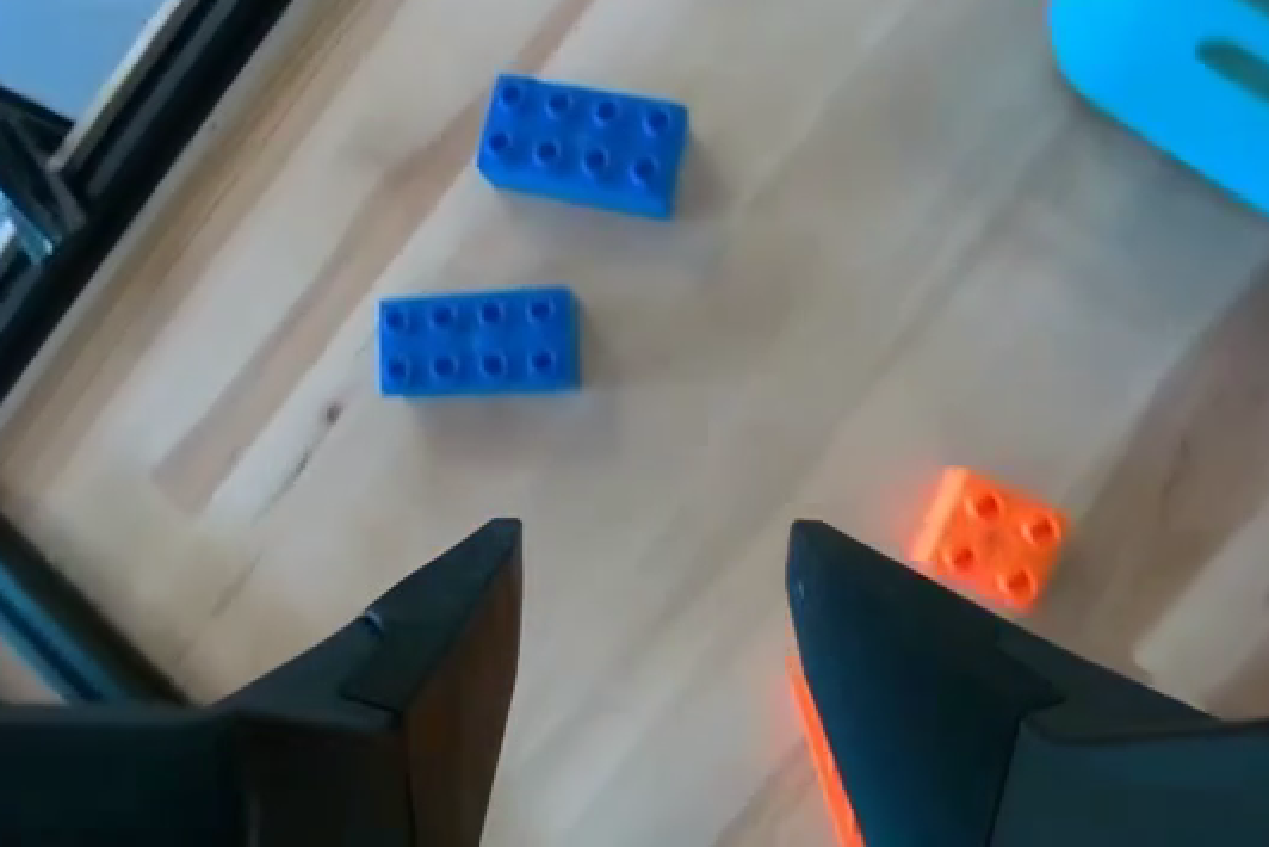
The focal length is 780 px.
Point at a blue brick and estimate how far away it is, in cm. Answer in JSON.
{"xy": [580, 144], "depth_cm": 24.4}
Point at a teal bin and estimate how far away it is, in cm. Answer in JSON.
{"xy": [1217, 67], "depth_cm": 18.2}
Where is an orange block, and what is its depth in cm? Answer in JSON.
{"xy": [988, 540], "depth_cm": 21.9}
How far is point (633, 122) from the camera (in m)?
0.241
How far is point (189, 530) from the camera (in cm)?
28.1
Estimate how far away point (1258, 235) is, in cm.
22.9
